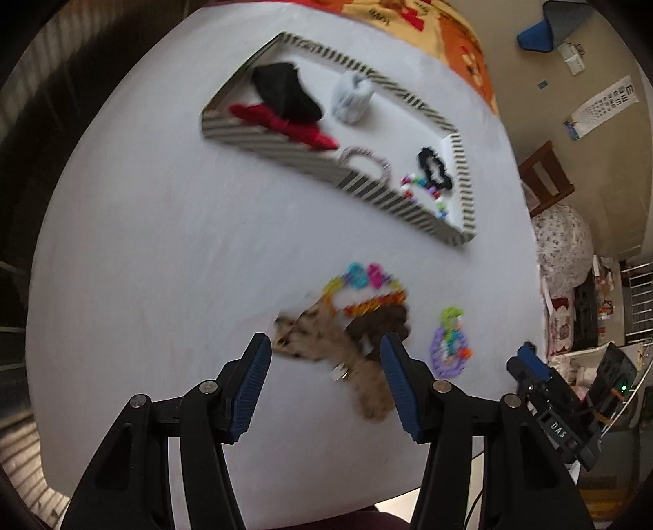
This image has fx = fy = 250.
In the real scene, point (218, 116) and point (414, 107) are separated by 31.5 centimetres, point to point.
Along the optical axis, point (414, 107) is offset behind point (410, 292) by 6.9 centimetres.
Point (394, 247) and point (410, 292) are 5.1 centimetres apart.
Looking through the camera, point (218, 116) is about 16.7 centimetres away.
The distance of point (260, 327) from point (427, 387) is about 14.0 centimetres.
From where the picture was taken, point (394, 247) is about 25.8 centimetres away.
The camera depth at point (427, 387) is 7.7 centimetres.
Seen from the camera, point (260, 327) lies at a depth of 18.6 centimetres.
